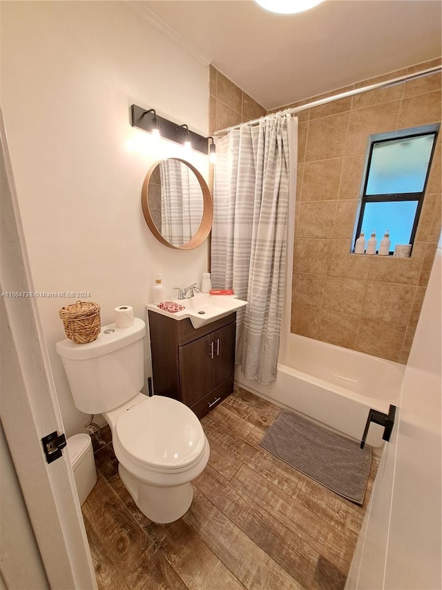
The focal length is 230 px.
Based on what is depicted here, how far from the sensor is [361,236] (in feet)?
6.81

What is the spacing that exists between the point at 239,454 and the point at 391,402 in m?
1.07

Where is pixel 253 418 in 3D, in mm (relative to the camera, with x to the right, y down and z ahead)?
(247, 952, 1801)

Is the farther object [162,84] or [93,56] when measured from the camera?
[162,84]

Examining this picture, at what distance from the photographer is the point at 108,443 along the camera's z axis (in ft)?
5.09

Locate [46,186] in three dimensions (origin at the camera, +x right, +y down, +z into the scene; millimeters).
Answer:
(-851, -529, 1141)

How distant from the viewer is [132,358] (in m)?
1.34

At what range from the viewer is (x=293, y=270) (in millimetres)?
2455

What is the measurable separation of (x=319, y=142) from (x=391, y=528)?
2.54 meters

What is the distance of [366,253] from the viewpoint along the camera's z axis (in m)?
2.05

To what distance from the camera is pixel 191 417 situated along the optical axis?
4.04 feet

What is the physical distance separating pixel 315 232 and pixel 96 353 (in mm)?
2082

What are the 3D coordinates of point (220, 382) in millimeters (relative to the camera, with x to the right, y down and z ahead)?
(-3, 705, 1894)

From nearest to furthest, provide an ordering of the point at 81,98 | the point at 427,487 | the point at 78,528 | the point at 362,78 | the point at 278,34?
the point at 427,487
the point at 78,528
the point at 81,98
the point at 278,34
the point at 362,78

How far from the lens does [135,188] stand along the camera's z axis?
4.85 feet

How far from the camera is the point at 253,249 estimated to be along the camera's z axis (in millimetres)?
1815

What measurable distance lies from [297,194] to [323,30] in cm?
108

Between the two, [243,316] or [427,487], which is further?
[243,316]

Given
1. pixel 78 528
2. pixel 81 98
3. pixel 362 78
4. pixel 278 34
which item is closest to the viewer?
pixel 78 528

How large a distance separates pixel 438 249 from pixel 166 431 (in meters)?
1.26

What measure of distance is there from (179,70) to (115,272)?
1429mm

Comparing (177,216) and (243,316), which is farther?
(243,316)

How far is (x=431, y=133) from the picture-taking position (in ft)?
5.80
